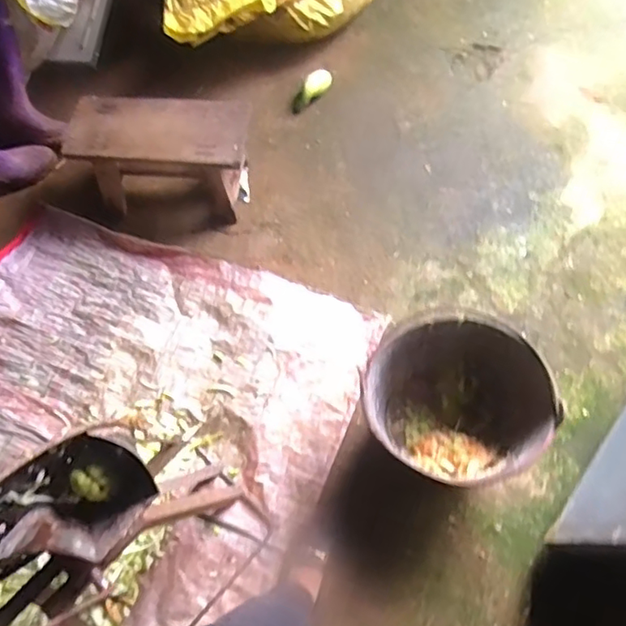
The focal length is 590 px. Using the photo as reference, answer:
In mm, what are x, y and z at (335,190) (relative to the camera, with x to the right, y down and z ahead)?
(58, -317, 1519)

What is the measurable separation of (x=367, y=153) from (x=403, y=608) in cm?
106.9

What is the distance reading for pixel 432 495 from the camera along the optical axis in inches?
47.41

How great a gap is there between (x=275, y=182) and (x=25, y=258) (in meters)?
0.650

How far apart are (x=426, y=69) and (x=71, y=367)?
1.217 m

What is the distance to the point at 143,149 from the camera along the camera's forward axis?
4.322ft

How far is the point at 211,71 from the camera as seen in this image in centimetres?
165.6

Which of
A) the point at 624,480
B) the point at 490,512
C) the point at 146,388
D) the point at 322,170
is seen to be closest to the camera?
the point at 624,480

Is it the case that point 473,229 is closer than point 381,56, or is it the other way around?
point 473,229

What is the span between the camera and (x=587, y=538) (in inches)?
36.95

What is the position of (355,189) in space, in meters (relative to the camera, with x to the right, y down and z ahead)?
(0.110, -0.318, 1.514)

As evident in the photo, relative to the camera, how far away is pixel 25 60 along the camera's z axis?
146.9 cm

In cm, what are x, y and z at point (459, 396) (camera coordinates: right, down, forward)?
(31.0, 17.8, 124.8)

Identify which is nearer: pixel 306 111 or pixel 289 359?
pixel 289 359

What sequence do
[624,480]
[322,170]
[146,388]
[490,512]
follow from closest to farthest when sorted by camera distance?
[624,480], [490,512], [146,388], [322,170]

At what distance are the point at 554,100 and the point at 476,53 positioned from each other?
0.851ft

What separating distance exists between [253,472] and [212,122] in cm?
77.6

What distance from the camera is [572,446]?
1.248 metres

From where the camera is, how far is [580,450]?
1243 mm

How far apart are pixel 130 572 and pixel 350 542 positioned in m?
0.440

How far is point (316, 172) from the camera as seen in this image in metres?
1.541

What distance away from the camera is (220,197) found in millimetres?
1423

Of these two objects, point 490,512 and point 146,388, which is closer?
point 490,512
